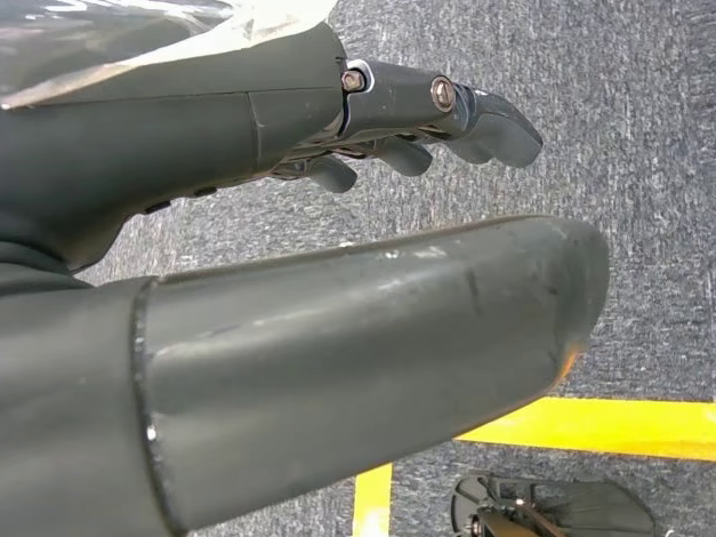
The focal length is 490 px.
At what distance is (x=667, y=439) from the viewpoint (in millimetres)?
483

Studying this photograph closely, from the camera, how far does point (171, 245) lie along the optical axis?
962 millimetres

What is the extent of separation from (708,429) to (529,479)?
0.192 m

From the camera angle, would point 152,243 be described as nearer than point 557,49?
No

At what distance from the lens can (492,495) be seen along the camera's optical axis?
55.3cm

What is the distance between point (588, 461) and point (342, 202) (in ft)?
1.618

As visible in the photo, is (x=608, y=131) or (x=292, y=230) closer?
(x=608, y=131)

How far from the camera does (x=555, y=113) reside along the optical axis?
620 mm

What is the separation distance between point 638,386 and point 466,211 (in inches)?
11.81

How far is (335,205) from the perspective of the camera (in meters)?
0.785

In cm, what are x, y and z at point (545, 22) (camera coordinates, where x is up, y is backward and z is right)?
(34.2, -65.5, 26.0)

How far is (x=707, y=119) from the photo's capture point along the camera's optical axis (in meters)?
0.524

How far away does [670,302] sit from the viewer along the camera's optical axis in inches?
19.93

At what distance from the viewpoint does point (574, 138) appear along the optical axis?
0.600 metres

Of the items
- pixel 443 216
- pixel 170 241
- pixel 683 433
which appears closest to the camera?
pixel 683 433

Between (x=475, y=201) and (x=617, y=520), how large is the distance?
1.331ft

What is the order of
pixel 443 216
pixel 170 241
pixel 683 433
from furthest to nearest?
pixel 170 241 → pixel 443 216 → pixel 683 433

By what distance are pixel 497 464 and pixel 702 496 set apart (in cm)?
21.1

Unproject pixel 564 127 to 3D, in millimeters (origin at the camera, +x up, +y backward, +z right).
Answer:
(183, -610, 267)

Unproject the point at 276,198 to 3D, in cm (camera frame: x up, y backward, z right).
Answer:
(12.0, -85.7, -13.6)

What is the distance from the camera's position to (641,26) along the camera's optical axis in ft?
1.923

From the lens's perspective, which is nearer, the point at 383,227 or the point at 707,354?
the point at 707,354

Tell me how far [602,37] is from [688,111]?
0.154 m
